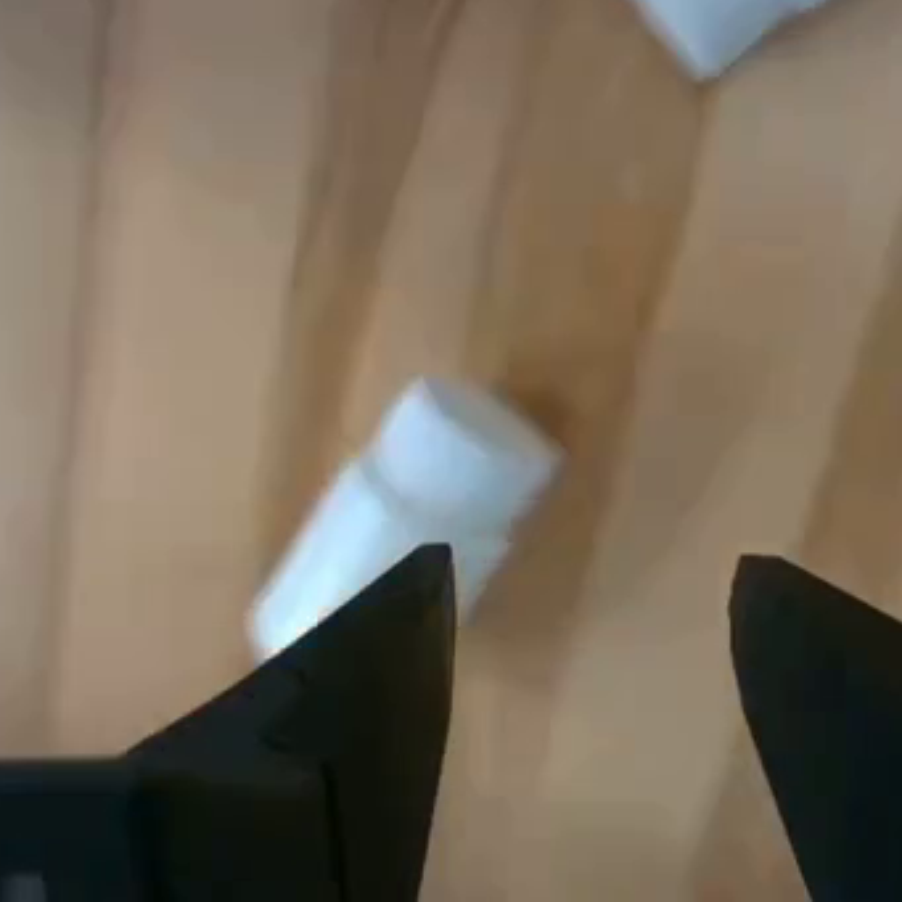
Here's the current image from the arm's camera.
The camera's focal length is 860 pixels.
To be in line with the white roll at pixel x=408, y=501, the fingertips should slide 0.032 meters to the left.
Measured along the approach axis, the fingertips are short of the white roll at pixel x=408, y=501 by 0.062 meters.
